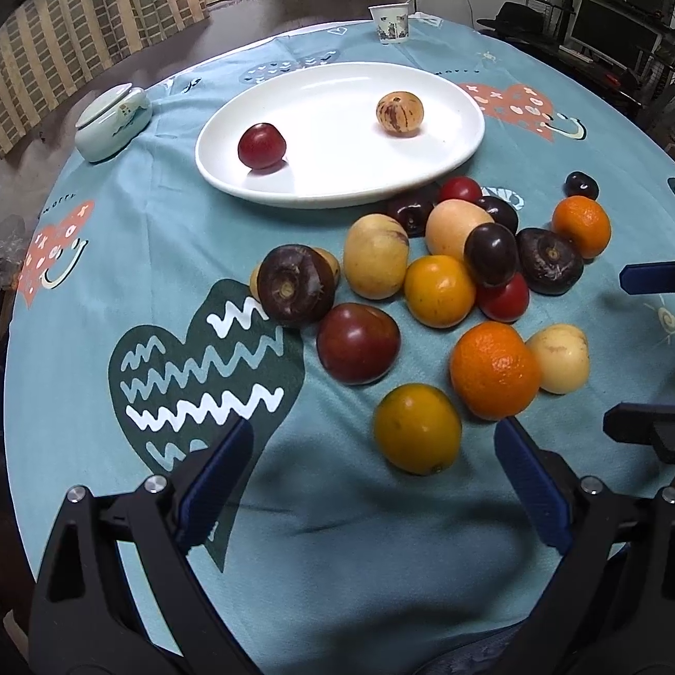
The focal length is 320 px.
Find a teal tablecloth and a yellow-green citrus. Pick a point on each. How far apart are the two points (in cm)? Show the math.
Teal tablecloth: pixel (321, 545), depth ≈ 12.6 cm
Yellow-green citrus: pixel (417, 428), depth ≈ 12.1 cm
Offset across the image ≈ 7.8 cm
Depth offset = 12.6 - 12.1 = 0.5 cm
Total distance = sqrt(offset across the image^2 + depth offset^2) = sqrt(7.8^2 + 0.5^2) = 7.8 cm
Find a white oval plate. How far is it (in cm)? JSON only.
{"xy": [440, 171], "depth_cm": 18.4}
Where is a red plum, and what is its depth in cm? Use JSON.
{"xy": [261, 145], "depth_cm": 20.1}
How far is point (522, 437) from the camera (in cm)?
9.2
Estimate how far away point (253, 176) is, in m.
0.224
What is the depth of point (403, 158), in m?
0.229
